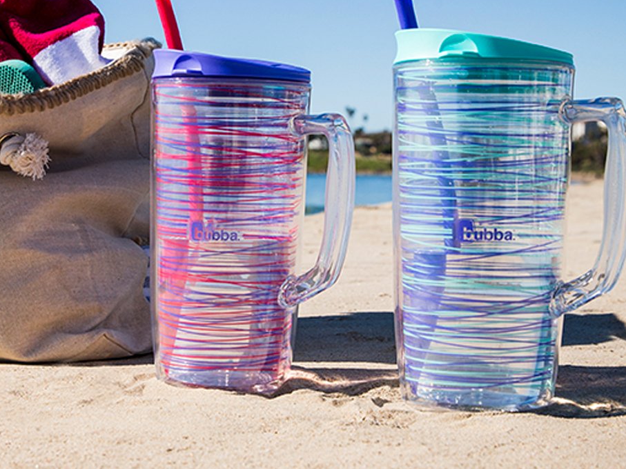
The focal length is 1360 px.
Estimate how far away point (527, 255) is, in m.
0.886
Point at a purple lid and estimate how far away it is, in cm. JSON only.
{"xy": [221, 67], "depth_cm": 94.0}
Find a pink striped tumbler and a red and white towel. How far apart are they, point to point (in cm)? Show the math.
Pink striped tumbler: pixel (237, 217), depth ≈ 95.3 cm
Red and white towel: pixel (1, 8), depth ≈ 116.4 cm
Difference across the image ≈ 26.7 cm
Depth difference = 116.4 − 95.3 = 21.1 cm
Total distance = √(difference across the image² + depth difference²) = √(26.7² + 21.1²) = 34.0 cm
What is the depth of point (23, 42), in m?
1.138
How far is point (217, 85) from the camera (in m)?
0.944
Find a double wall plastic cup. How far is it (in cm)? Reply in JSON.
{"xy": [492, 216], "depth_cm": 87.9}
